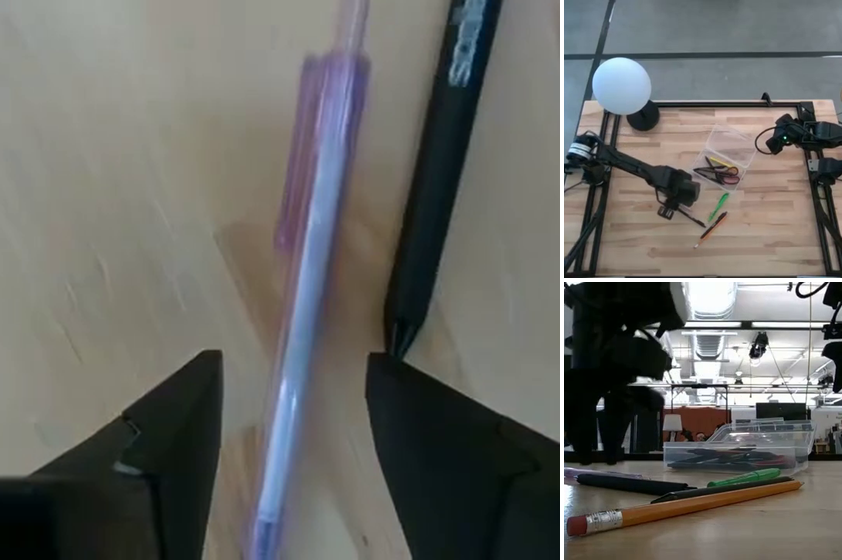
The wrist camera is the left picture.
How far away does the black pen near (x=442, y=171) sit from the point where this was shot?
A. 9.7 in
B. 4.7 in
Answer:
B. 4.7 in
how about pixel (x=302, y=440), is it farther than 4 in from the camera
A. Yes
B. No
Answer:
A. Yes
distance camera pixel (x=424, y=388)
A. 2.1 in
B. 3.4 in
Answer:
B. 3.4 in
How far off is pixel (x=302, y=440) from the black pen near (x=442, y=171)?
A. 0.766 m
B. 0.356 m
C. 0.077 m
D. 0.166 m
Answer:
C. 0.077 m
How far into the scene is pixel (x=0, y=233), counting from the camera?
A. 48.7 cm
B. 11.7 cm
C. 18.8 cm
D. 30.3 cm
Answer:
B. 11.7 cm
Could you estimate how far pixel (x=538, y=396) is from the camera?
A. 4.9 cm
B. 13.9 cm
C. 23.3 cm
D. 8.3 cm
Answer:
B. 13.9 cm
